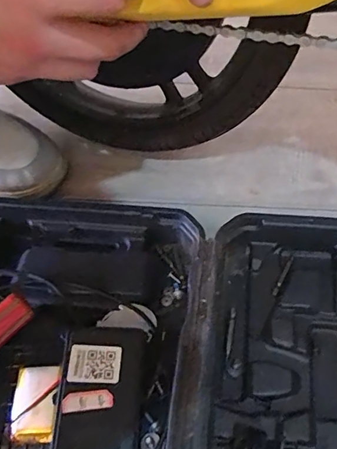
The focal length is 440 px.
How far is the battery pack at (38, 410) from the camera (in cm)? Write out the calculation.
Edge pixels: (40, 366), (30, 444)
True size ≈ 5.7 cm
Size in the image = √((40 - 30)² + (444 - 366)²) = 79 px
Depth = focal length · true size / size in the image = 440 · 5.7 / 79 = 31.7 cm
